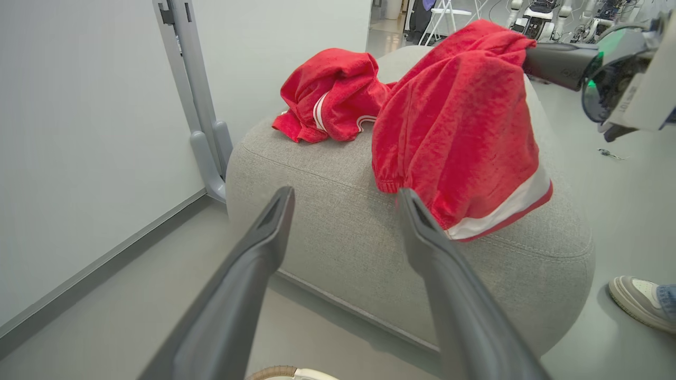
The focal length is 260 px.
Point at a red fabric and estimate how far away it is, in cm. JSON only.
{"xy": [336, 74], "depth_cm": 35.7}
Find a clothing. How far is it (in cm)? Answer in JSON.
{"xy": [454, 148], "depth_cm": 22.2}
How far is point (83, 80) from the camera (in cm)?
39.6
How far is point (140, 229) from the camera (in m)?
0.594
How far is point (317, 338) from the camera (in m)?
0.468
